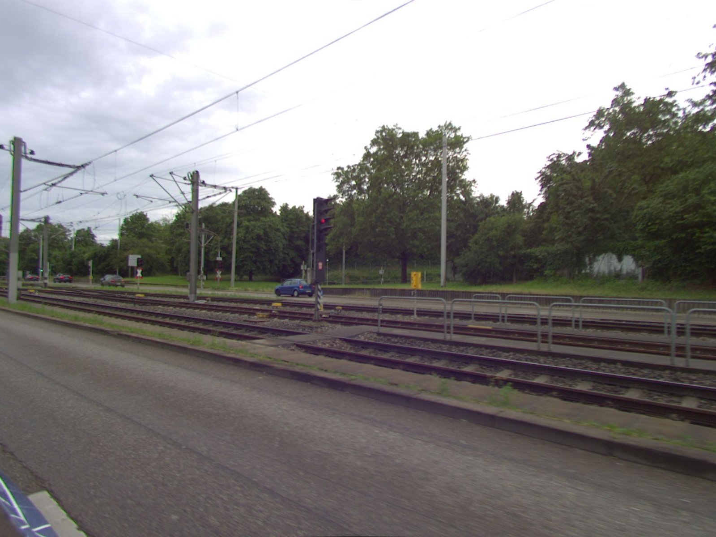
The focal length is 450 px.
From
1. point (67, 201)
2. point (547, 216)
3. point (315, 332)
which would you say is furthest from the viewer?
point (547, 216)

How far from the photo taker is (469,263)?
31.6 meters

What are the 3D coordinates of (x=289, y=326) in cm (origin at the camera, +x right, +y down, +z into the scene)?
(-210, 172, 1363)

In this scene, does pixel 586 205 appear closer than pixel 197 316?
No

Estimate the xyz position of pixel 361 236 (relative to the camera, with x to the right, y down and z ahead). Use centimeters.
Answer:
(33, -301, 4228)

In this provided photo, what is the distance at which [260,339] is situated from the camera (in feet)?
39.9

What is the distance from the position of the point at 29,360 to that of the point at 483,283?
30.8 metres

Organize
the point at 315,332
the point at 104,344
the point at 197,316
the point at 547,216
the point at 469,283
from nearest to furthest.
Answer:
the point at 104,344
the point at 315,332
the point at 197,316
the point at 469,283
the point at 547,216

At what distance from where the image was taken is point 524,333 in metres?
11.8

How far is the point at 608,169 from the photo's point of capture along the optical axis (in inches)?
1108

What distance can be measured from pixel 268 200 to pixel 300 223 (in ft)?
25.8

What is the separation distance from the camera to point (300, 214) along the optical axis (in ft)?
260

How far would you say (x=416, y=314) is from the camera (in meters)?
19.5

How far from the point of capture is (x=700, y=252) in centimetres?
2232

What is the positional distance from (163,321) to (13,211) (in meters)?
10.7

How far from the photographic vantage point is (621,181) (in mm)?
29273

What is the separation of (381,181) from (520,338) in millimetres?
31164

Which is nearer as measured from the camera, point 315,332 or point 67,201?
point 315,332

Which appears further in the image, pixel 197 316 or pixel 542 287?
pixel 542 287

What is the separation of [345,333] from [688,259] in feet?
69.1

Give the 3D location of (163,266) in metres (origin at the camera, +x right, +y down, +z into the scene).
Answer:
(-34.39, -0.27, 79.09)

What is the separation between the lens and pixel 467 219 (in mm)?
38686

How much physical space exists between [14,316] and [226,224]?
176ft
